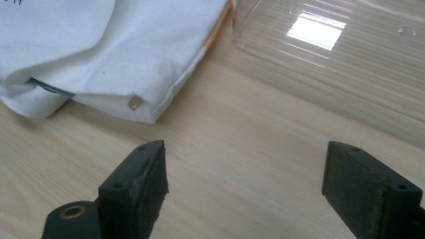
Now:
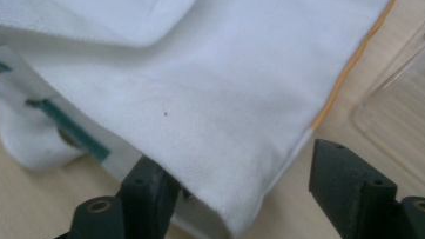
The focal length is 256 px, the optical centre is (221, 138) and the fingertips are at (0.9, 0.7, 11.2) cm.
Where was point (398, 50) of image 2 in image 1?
out of view
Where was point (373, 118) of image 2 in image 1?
[247, 38]
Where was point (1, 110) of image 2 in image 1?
out of view
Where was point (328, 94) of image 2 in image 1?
[215, 21]
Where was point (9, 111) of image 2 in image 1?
[5, 88]
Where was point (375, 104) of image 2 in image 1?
[246, 29]
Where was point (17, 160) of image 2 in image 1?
[16, 112]
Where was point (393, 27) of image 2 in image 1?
out of view
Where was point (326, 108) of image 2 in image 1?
[215, 33]
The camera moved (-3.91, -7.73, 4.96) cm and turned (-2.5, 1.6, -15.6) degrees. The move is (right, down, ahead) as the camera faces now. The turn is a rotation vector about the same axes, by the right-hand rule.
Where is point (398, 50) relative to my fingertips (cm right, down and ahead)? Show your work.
In image 1: out of view, so can't triangulate
Depth by eye ≈ 18.4 cm
Right of the camera ≈ 12.9 cm
Down from the camera ≈ -6.4 cm
Offset = (right, down, depth) - fingertips = (12.9, -6.4, 18.4) - (0.9, 0.7, 11.2) = (12.0, -7.1, 7.2) cm
Between the fingers? no
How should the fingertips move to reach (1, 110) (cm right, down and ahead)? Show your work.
In image 1: out of view, so can't triangulate
Depth by eye ≈ 11.2 cm
Right of the camera = (x - centre x) × depth / focal length = (1 - 221) × 11.2 / 256 = -9.6 cm
Down from the camera = (y - centre y) × depth / focal length = (110 - 138) × 11.2 / 256 = -1.2 cm
Offset = (right, down, depth) - fingertips = (-9.6, -1.2, 11.2) - (0.9, 0.7, 11.2) = (-10.5, -1.9, 0.0) cm
Between the fingers? no
